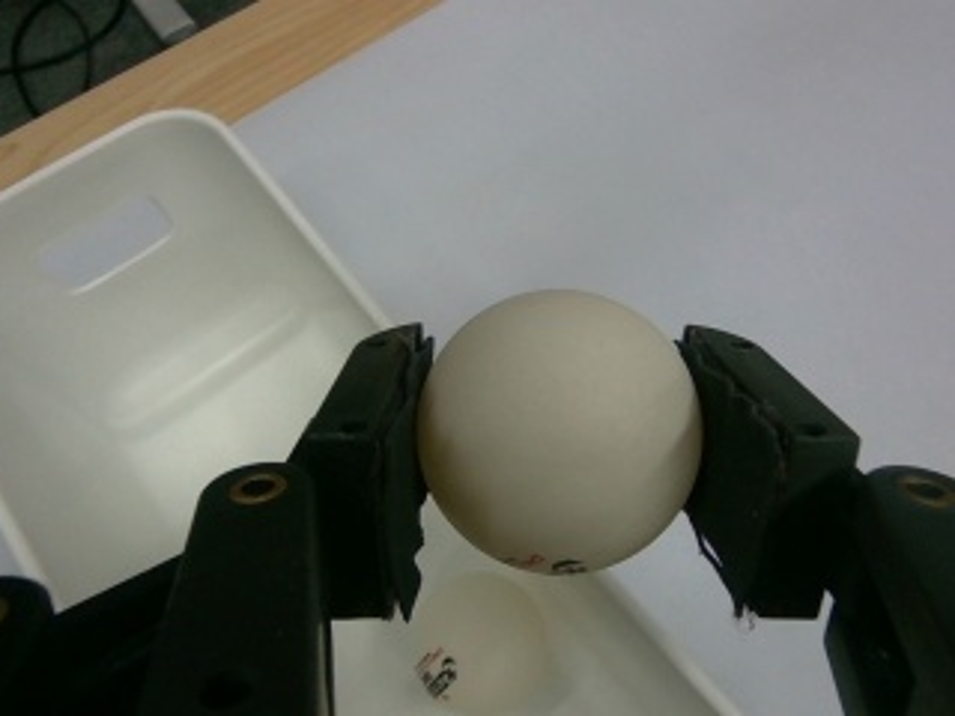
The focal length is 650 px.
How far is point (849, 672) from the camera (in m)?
0.066
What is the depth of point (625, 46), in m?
0.327
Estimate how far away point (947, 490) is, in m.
0.068
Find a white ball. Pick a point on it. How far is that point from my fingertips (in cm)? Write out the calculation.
Where the fingertips would meet: pixel (547, 401), depth ~ 11.4 cm
White ball: pixel (559, 422), depth ~ 7.7 cm
Ahead = object depth - fingertip depth = 7.7 - 11.4 = -3.7 cm
Right of the fingertips ~ -0.2 cm
Down from the fingertips ~ 0.0 cm
Total distance = sqrt(ahead**2 + right**2 + down**2) = sqrt((-3.7)**2 + (-0.2)**2 + 0.0**2) = 3.7 cm
